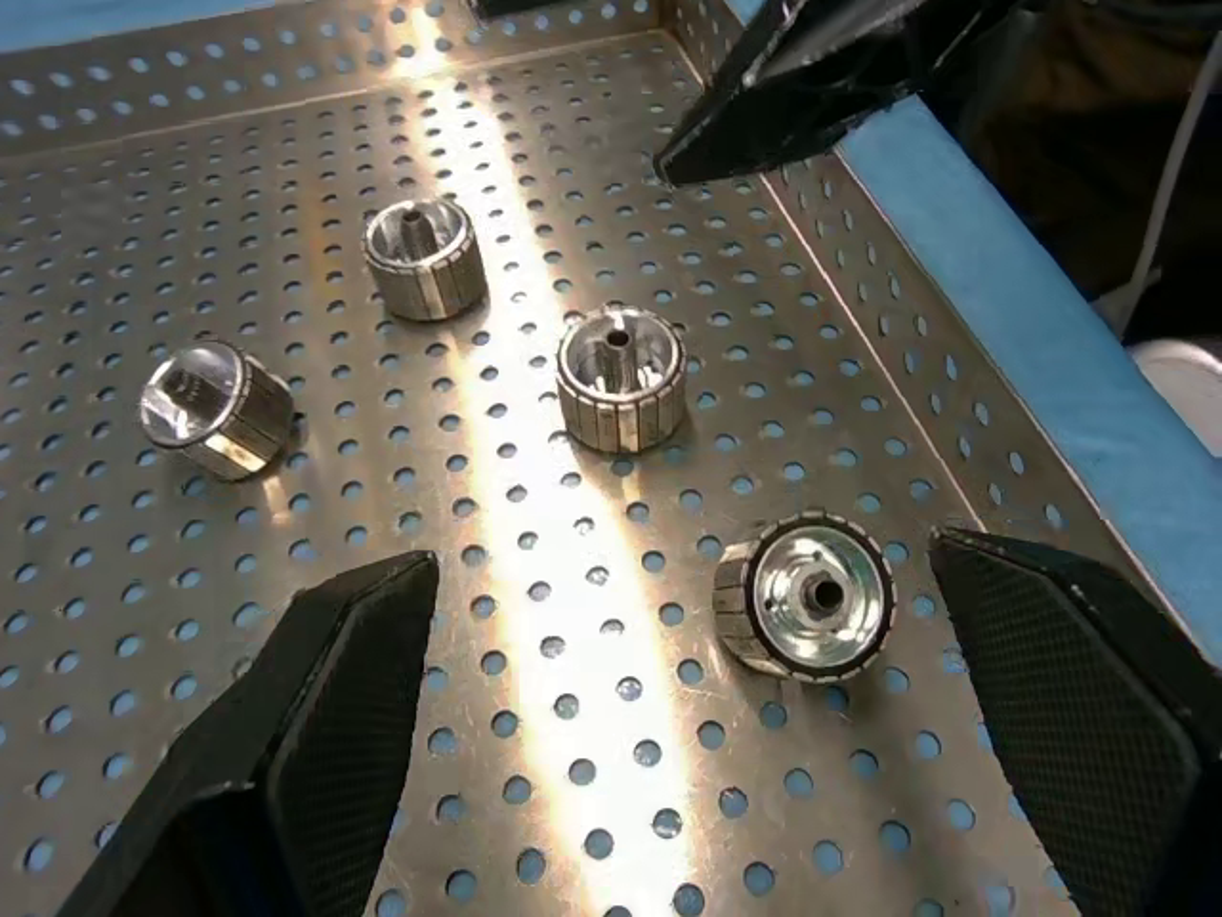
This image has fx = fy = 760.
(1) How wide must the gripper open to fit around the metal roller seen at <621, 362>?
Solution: Around 3.3cm, I'd say.
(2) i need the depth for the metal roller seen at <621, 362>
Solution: Its depth is about 19.6cm.
